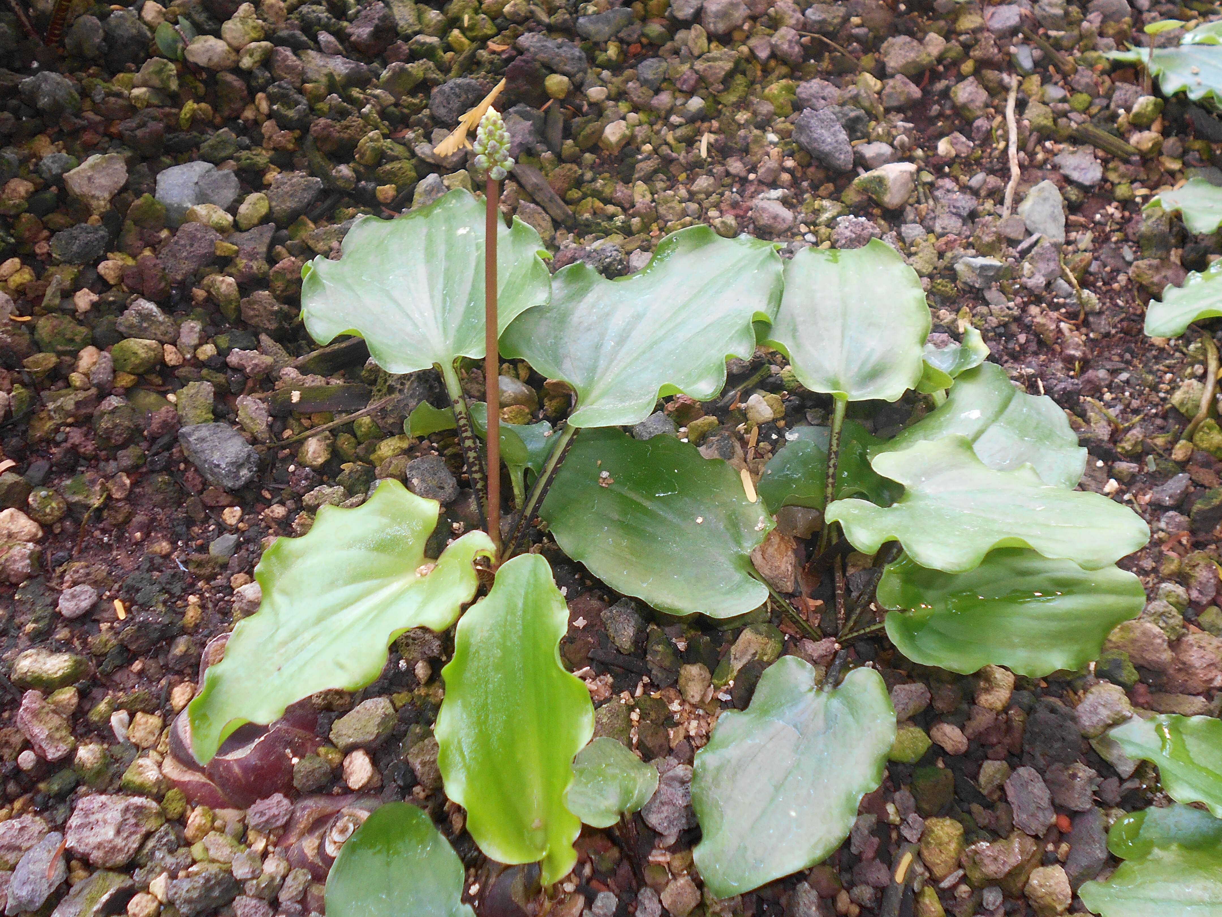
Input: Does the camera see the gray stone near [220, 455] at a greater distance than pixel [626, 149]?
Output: No.
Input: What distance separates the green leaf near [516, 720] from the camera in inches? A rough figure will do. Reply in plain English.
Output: 10 inches from the camera.
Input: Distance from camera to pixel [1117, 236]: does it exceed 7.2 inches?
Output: Yes.
